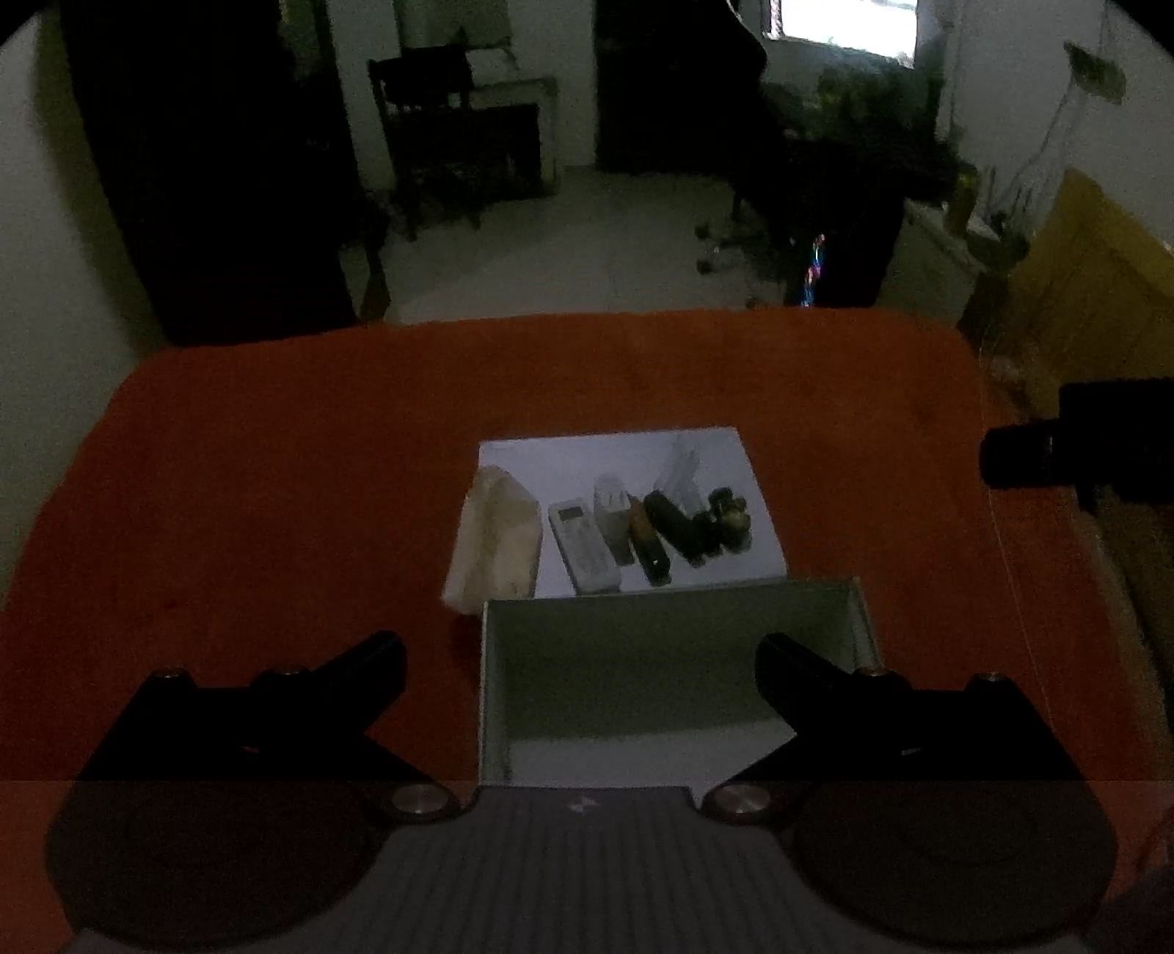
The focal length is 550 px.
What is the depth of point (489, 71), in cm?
210.4
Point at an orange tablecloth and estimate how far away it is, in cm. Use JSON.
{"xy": [294, 469], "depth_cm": 72.8}
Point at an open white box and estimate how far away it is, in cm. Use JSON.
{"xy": [665, 662], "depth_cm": 54.5}
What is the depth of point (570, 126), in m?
2.446
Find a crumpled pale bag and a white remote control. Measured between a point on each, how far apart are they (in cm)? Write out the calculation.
Crumpled pale bag: at (499, 546), depth ≈ 55.7 cm
White remote control: at (582, 546), depth ≈ 58.8 cm
Offset in the image plane ≈ 8.4 cm
Depth offset = 58.8 - 55.7 = 3.1 cm
Total distance = sqrt(offset in the image plane^2 + depth offset^2) = sqrt(8.4^2 + 3.1^2) = 9.0 cm
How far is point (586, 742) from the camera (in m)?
0.498
